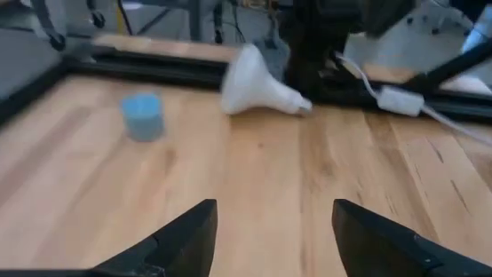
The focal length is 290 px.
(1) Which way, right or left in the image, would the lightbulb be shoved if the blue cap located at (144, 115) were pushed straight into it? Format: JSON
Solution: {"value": "right"}
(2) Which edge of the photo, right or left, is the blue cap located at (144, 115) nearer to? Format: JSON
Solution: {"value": "left"}
